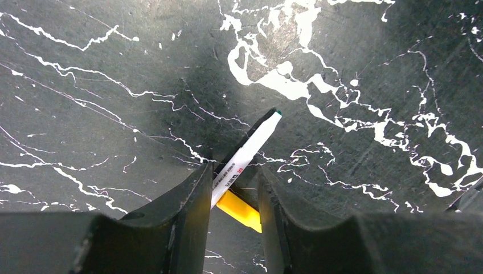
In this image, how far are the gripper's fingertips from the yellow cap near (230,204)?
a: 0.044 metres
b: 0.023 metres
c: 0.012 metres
b
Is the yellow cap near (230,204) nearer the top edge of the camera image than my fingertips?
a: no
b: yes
a
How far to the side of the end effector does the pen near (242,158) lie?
right 0.005 metres
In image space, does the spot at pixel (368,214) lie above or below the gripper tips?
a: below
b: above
a
